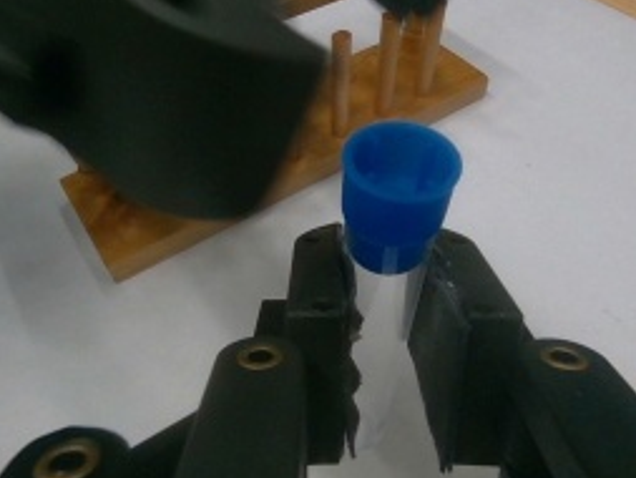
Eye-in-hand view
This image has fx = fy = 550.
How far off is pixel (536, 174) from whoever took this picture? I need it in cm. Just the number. 29.3
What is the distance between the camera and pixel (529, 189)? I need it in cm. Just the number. 28.6
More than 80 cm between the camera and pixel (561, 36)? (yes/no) no
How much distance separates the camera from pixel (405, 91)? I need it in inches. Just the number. 12.5
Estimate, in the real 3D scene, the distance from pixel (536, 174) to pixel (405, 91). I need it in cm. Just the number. 8.7
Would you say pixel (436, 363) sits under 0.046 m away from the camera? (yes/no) no
